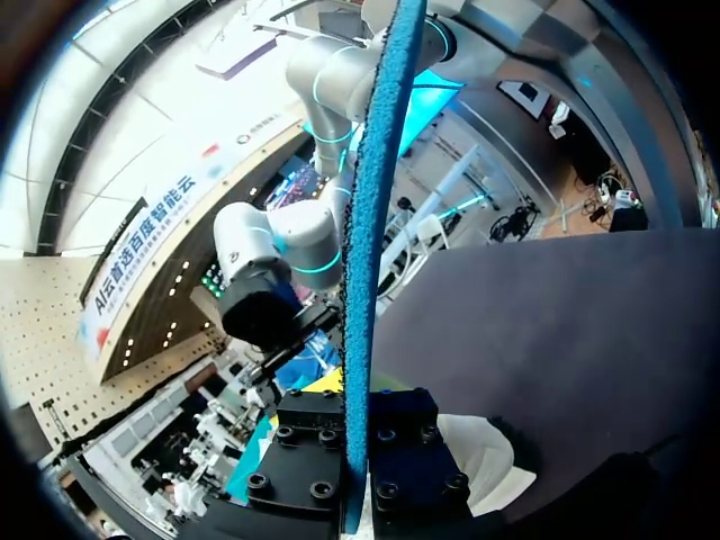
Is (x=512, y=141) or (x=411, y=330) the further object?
(x=512, y=141)

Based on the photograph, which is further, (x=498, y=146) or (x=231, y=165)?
(x=231, y=165)

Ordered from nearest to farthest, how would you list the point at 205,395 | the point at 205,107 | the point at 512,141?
1. the point at 512,141
2. the point at 205,107
3. the point at 205,395

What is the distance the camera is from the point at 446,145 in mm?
3096

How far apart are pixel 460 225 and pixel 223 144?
5.996 meters

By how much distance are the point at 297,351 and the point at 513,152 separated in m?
1.861

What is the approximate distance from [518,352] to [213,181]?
7100 millimetres

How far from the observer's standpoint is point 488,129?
49.91 inches

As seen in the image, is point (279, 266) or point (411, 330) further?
point (411, 330)

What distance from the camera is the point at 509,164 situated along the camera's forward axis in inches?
55.19

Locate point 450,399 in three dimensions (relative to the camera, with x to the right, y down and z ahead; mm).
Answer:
(143, 192, 312)

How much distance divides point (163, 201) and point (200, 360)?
4.815 metres

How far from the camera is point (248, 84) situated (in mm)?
3896

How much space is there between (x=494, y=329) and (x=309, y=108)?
0.498m

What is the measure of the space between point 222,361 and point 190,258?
330.2cm

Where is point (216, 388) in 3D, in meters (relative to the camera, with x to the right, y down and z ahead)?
(-4.104, 3.289, 5.469)

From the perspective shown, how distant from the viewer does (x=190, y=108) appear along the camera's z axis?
3.396m

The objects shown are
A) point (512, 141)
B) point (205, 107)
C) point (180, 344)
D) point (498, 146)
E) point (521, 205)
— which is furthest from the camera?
point (180, 344)

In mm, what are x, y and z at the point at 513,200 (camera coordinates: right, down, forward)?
(1816, -872, 2247)

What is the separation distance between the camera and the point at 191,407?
4513 mm

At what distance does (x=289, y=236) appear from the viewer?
366 mm

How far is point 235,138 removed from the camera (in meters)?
4.990

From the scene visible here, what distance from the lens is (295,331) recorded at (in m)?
0.241
